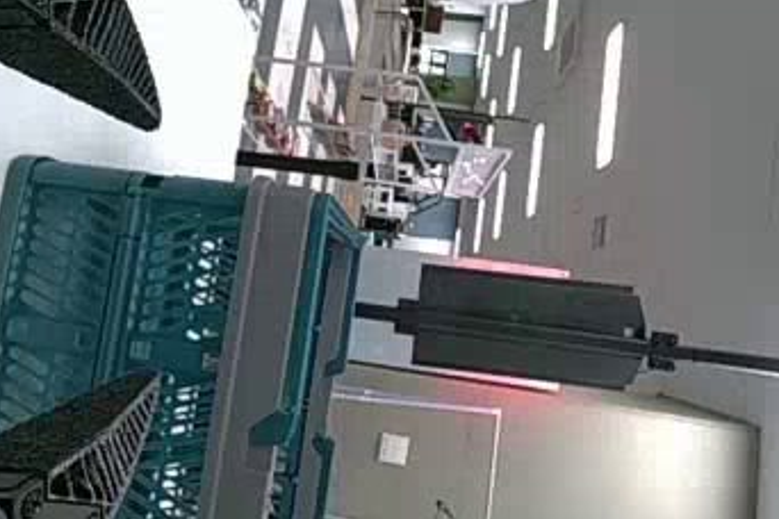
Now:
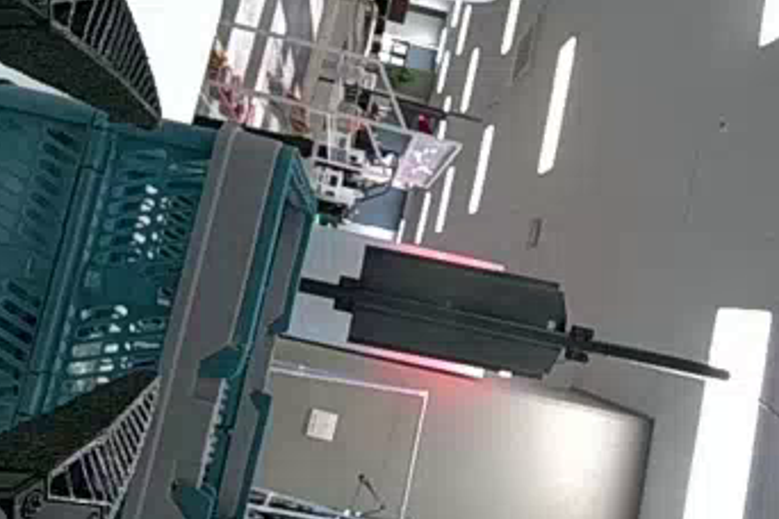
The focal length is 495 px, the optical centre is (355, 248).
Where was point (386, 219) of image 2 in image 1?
[441, 229]
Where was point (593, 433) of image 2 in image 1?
[691, 444]
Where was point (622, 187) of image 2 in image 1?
[693, 175]
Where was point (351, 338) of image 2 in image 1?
[415, 360]
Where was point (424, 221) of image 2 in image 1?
[481, 229]
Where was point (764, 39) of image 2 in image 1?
out of view
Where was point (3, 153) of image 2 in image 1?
[47, 229]
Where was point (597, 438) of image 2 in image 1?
[697, 448]
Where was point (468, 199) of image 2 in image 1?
[523, 202]
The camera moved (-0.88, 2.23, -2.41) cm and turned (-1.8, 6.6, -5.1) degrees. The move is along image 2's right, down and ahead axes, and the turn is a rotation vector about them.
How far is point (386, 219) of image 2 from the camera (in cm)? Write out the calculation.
In image 1: (441, 229)
Lens distortion: small
With the camera's turn undone = (441, 229) rotated by (1.8, -6.6, 5.1) degrees = (385, 219)
Parallax in x = 385 − 386 = -1 px, too small to triangulate
Depth ≈ 699.2 cm
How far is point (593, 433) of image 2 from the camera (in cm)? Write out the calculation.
In image 1: (691, 444)
Lens distortion: small
With the camera's turn undone = (691, 444) rotated by (1.8, -6.6, 5.1) degrees = (594, 439)
Parallax in y = 439 − 433 = 6 px, too small to triangulate
Depth ≈ 234.1 cm
